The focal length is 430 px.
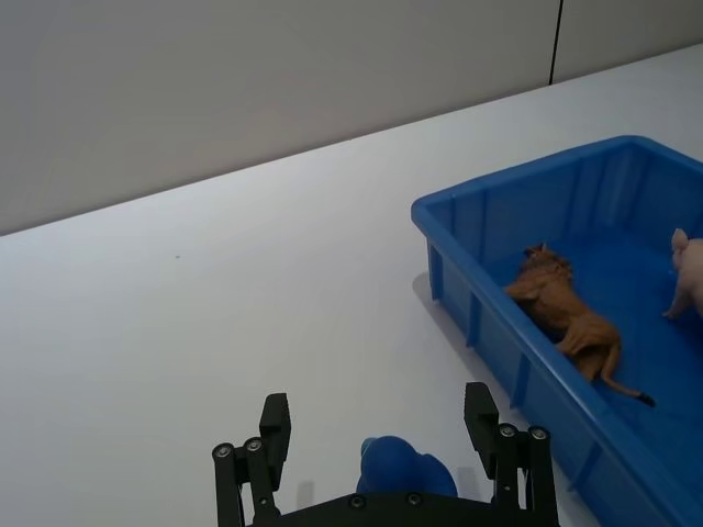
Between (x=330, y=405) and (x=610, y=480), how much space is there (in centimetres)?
13.8

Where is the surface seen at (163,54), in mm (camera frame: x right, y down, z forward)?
(-182, -194, 410)

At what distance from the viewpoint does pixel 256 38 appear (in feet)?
1.41

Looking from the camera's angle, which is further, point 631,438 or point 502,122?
point 502,122

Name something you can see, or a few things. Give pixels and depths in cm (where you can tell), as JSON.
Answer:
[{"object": "small blue ball", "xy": [405, 471]}, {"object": "box", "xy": [516, 198], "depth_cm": 28.5}]

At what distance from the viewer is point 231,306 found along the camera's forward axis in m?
0.32

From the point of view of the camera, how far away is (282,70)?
0.46 meters

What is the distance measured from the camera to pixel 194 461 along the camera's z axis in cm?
22.8

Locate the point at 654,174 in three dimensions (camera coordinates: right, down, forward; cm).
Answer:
(20.2, -5.6, 28.8)

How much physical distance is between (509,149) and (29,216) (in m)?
0.51

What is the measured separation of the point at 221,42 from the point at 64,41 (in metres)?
0.13

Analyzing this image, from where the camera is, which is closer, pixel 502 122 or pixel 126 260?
pixel 126 260

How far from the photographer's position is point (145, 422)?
250 mm

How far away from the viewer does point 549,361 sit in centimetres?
17.1

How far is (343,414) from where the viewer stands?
24.0cm

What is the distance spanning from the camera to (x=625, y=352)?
0.25 metres

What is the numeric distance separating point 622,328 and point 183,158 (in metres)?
0.44
